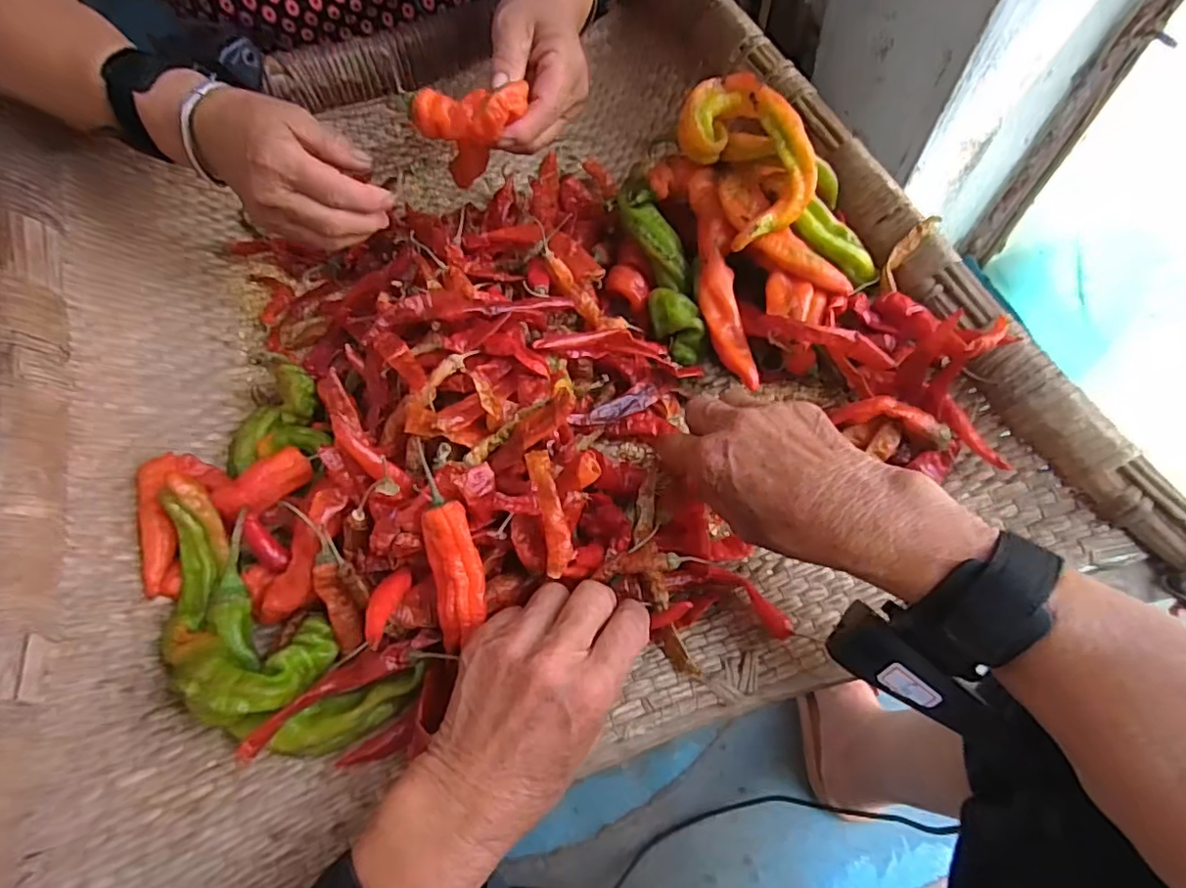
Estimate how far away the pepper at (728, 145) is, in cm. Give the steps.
Opposite edges: (708, 78), (786, 227)
Physical size ~ 11.4 cm
Size in pixels = sqrt((786 - 708)**2 + (227 - 78)**2) = 168 px
Focal length ~ 600 px
Depth = focal length * physical size / size in pixels = 600 * 11.4 / 168 = 40.7 cm
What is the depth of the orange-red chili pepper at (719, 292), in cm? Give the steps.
Opposite edges: (703, 167), (747, 387)
Physical size ~ 15.7 cm
Size in pixels = sqrt((747 - 703)**2 + (387 - 167)**2) = 224 px
Depth = focal length * physical size / size in pixels = 600 * 15.7 / 224 = 42.1 cm
